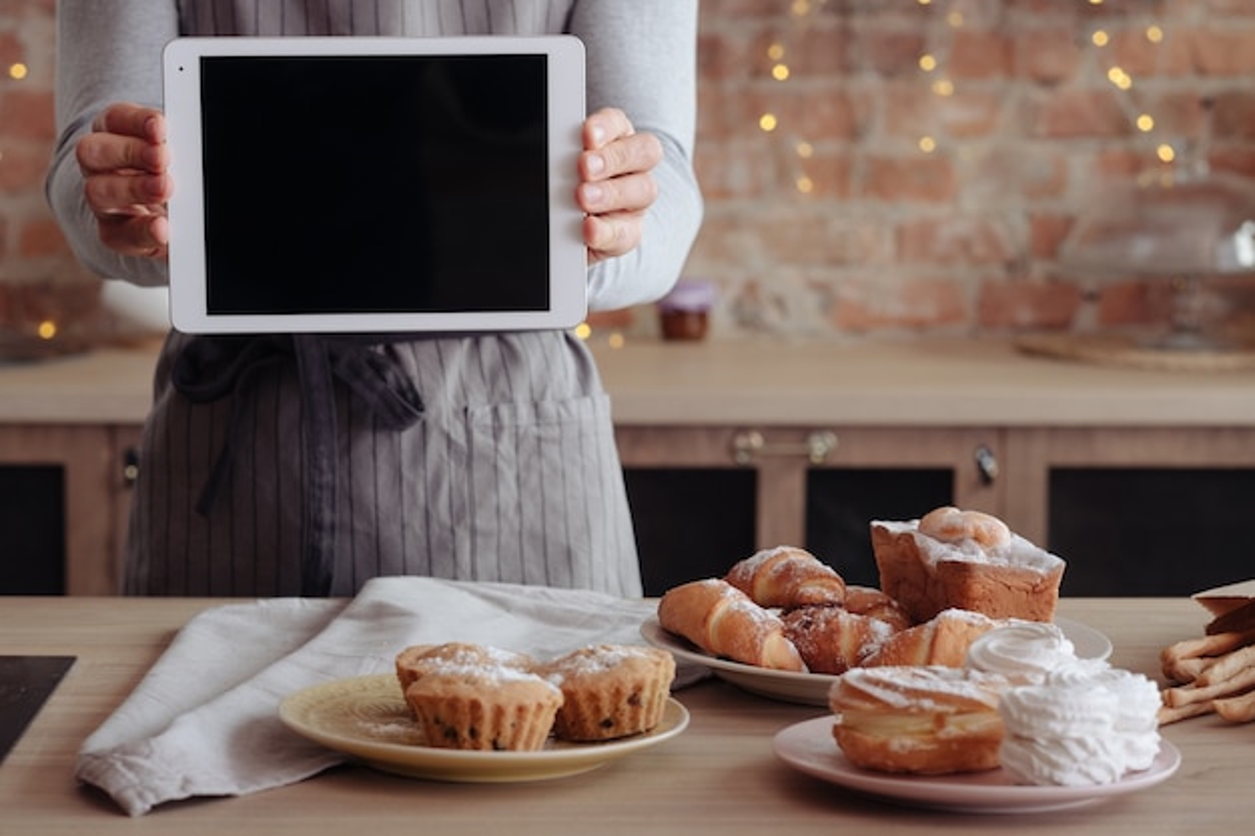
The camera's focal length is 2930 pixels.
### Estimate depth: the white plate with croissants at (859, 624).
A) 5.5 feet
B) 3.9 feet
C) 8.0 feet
A

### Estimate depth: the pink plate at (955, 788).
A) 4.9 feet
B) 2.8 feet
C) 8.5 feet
A

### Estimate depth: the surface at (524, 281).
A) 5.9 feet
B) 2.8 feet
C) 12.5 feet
A

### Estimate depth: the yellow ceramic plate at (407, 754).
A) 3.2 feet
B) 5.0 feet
B

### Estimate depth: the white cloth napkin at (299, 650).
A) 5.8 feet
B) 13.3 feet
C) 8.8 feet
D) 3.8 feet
A

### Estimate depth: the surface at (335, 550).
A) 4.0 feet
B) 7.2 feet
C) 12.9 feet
B

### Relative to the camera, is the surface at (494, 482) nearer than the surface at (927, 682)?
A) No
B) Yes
A

